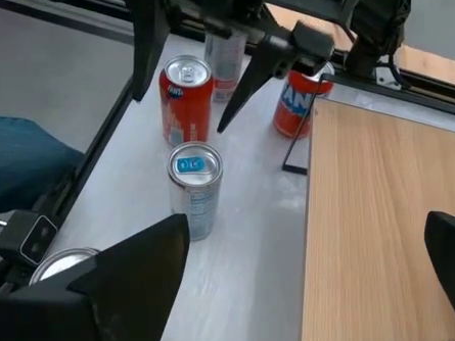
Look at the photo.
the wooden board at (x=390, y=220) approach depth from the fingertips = 18.6 cm
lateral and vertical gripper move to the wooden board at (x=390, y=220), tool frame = Right by 9.7 cm and down by 9.4 cm
